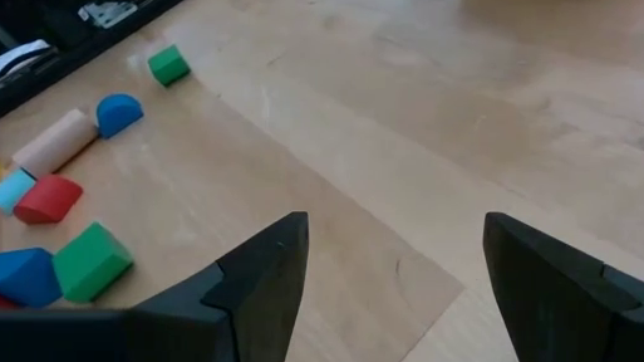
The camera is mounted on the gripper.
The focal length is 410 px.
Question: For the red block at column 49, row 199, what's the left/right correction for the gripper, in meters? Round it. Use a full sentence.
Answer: Measured sideways from the fingers, the position of the red block at column 49, row 199 is 0.23 m left.

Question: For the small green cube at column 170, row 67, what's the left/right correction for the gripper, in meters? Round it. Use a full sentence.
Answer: Measured sideways from the fingers, the position of the small green cube at column 170, row 67 is 0.18 m left.

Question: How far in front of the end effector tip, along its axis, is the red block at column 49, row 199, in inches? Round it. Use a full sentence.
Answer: Counting only the direction the gripper points, the red block at column 49, row 199 is ahead of the jaw tips by 6 in.

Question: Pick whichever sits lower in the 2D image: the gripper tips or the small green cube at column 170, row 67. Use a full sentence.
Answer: The gripper tips are lower in the 2D image.

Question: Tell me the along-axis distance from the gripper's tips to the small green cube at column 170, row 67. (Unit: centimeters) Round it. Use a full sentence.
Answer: The approach depth from the fingertips to the small green cube at column 170, row 67 is about 28 cm.

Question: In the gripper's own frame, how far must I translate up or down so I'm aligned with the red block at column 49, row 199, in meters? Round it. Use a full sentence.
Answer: The gripper's vertical error to the red block at column 49, row 199, expressed in its own frame, is 0.07 m down.

